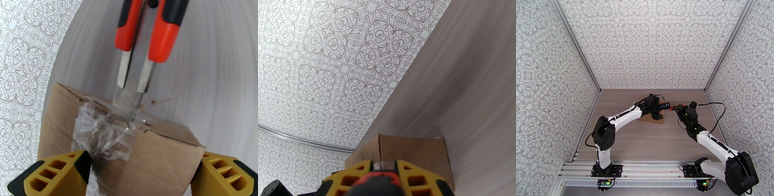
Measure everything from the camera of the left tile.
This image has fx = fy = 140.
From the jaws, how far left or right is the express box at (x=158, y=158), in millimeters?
Right: 11 millimeters
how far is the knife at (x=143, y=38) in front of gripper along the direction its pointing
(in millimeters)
13 millimeters
